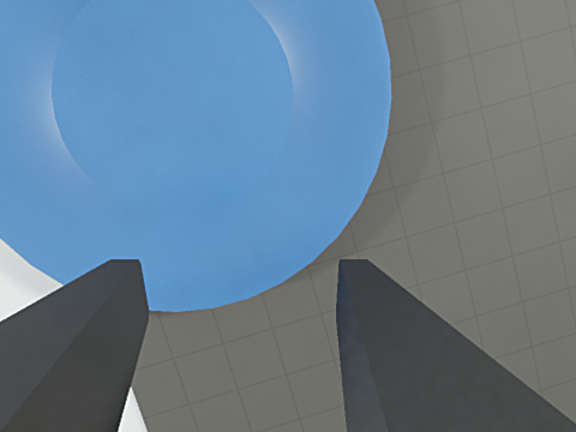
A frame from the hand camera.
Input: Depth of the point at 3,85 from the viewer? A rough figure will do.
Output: Approximately 17 centimeters.
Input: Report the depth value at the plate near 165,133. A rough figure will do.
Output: Approximately 18 centimeters.
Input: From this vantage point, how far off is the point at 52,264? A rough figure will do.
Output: Approximately 17 centimeters.
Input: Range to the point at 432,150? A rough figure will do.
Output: Approximately 19 centimeters.
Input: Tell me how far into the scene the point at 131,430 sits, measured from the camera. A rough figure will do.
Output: Approximately 20 centimeters.
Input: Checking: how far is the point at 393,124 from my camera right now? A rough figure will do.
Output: Approximately 19 centimeters.
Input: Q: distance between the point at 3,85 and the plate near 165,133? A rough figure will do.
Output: Approximately 6 centimeters.
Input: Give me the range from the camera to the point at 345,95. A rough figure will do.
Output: Approximately 18 centimeters.
